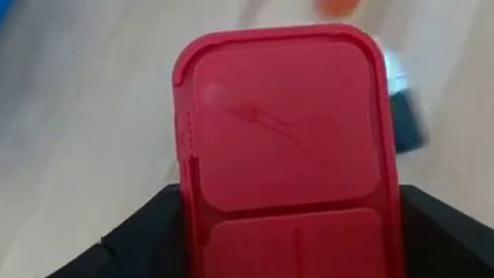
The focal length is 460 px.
**Question:** whats the distance gripper tips -> the red lid
Use a full sentence.
**Answer:** Measured from the fingertips, the red lid is 2.0 cm away.

